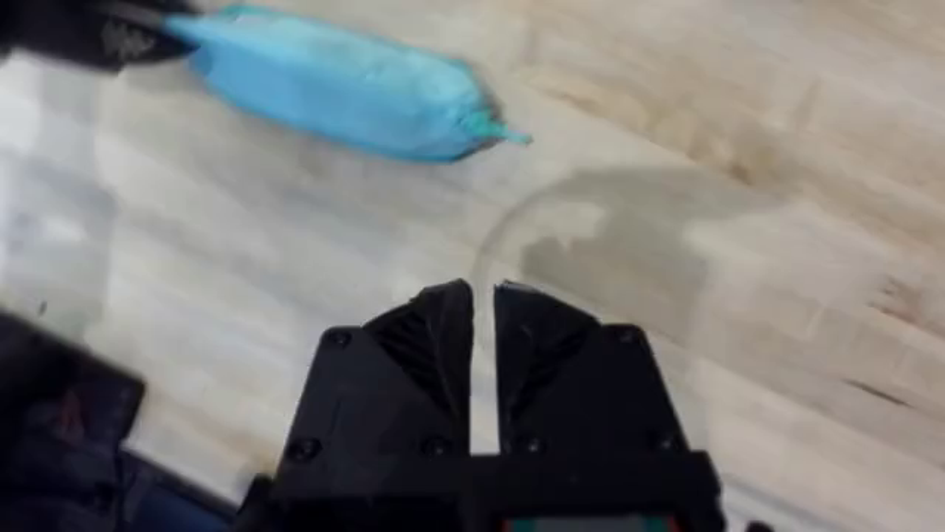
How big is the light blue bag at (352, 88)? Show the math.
True size ≈ 24.6 cm
Opposite edges: (189, 42), (526, 137)
Apparent size = √((526 − 189)² + (137 − 42)²) = 350 px
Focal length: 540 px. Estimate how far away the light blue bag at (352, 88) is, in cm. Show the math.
Distance = focal length × true size ÷ apparent size = 540 × 24.6 ÷ 350 = 38.0 cm
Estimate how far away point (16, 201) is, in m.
0.49
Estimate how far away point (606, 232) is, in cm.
42.8
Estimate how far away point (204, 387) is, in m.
0.49
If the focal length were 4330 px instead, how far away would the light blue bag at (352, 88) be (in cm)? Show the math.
Distance = focal length × true size ÷ apparent size = 4330 × 24.6 ÷ 350 = 304.3 cm
